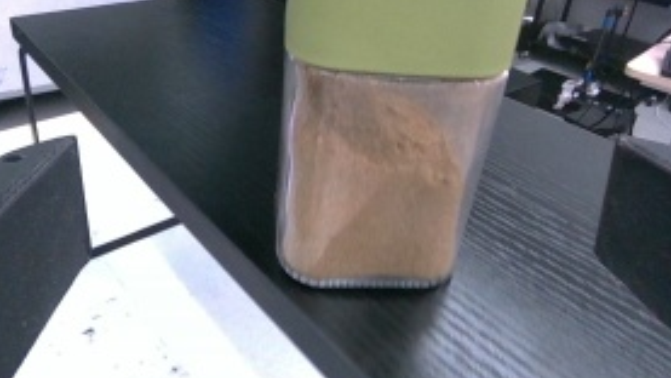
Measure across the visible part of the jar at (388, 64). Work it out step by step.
Real span ≈ 5.7 cm
Opposite edges: (287, 56), (506, 74)
Span in pixels = √((506 - 287)² + (74 - 56)²) = 220 px
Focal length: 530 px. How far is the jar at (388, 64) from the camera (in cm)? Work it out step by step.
Depth = focal length · real span / span in pixels = 530 · 5.7 / 220 = 13.7 cm
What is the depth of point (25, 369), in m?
0.369
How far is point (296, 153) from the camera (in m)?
0.150
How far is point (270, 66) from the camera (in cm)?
32.0
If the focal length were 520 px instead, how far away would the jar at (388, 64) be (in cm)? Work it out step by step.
Depth = focal length · real span / span in pixels = 520 · 5.7 / 220 = 13.5 cm
